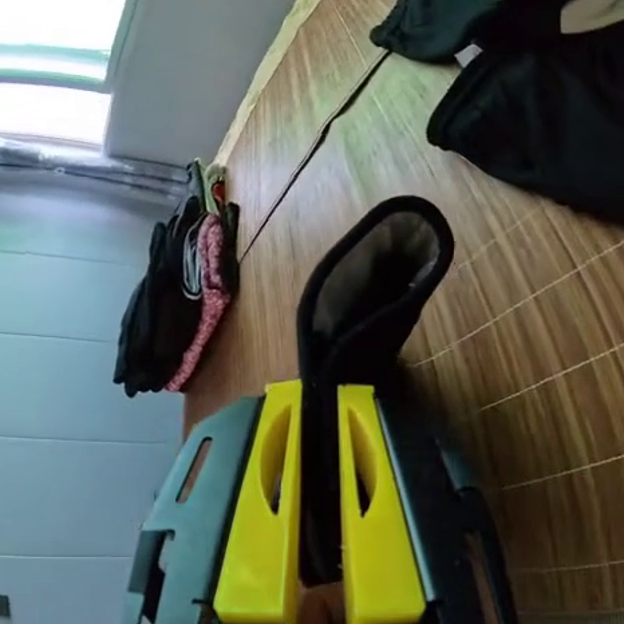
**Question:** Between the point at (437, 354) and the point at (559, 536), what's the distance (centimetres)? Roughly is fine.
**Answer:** 19 centimetres

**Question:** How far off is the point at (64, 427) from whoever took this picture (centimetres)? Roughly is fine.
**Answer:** 144 centimetres

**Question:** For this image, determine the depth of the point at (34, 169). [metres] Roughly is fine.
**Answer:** 1.90 metres

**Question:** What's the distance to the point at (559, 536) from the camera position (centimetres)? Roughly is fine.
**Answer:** 18 centimetres

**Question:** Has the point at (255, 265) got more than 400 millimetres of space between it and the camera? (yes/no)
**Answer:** Yes

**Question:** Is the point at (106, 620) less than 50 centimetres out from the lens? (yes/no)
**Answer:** No

